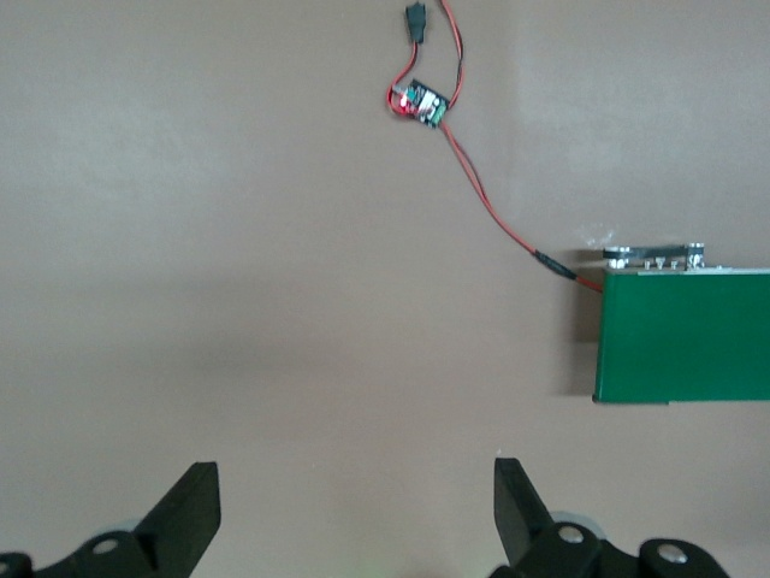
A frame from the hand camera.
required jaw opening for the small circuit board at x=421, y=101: 34 millimeters.
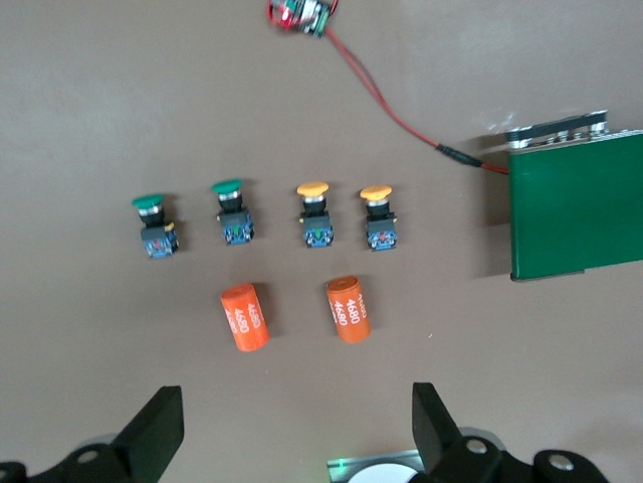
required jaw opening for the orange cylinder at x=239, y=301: 44 millimeters.
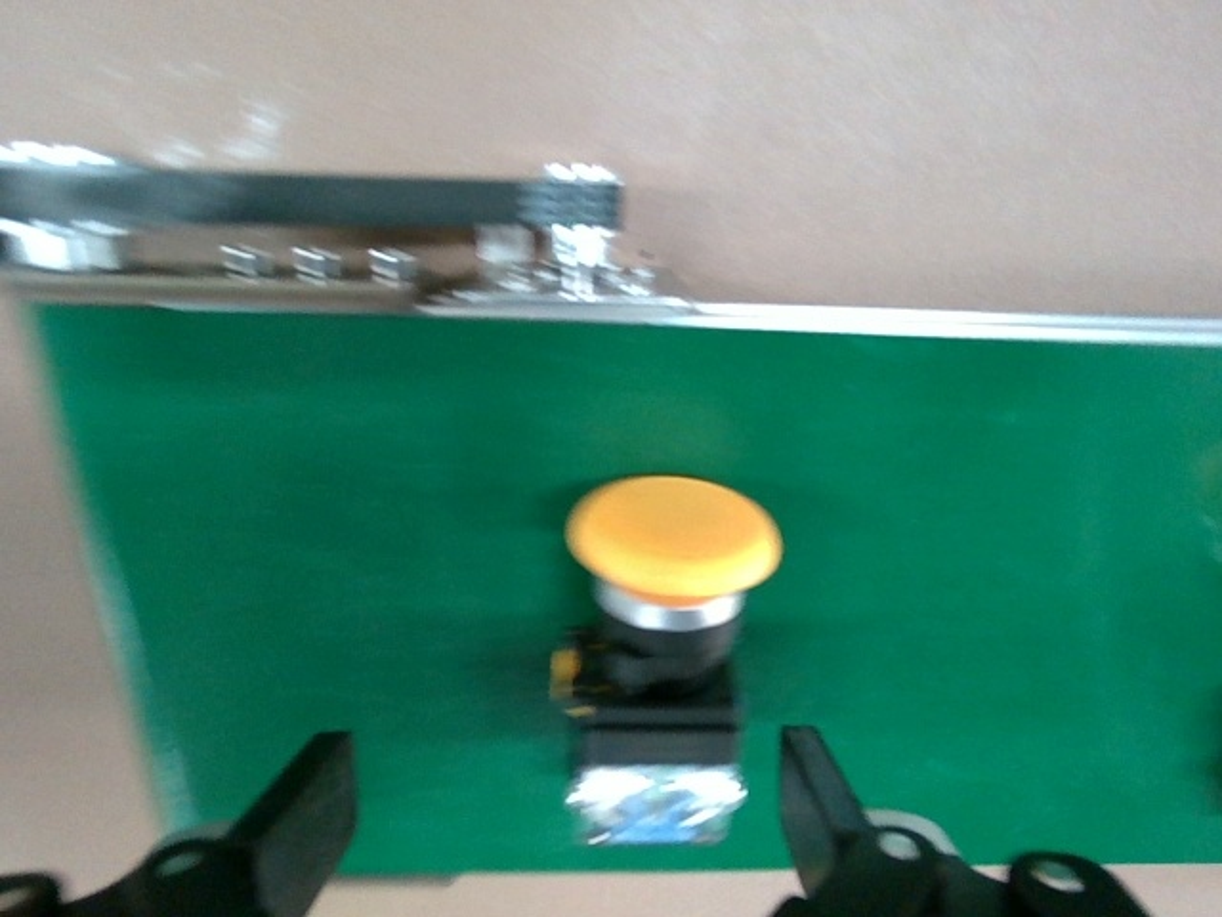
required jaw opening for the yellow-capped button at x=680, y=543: 28 millimeters.
